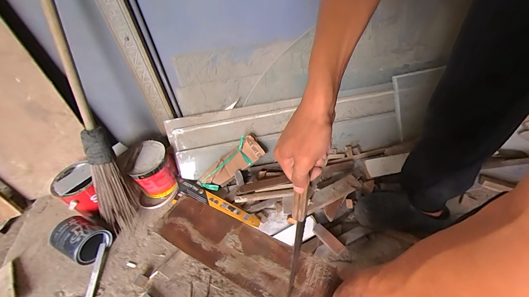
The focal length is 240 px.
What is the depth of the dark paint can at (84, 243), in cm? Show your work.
Edges: (52, 230), (95, 259)
Actual size ≈ 16.1 cm
Size in the image = √((95 - 52)² + (259 - 230)²) = 52 px
Depth = focal length × actual size / size in the image = 240 × 16.1 / 52 = 74.3 cm
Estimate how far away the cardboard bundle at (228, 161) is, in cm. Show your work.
Edges: (203, 187), (257, 141)
Actual size ≈ 26.1 cm
Size in the image = √((257 - 203)² + (187 - 141)²) = 71 px
Depth = focal length × actual size / size in the image = 240 × 26.1 / 71 = 88.2 cm
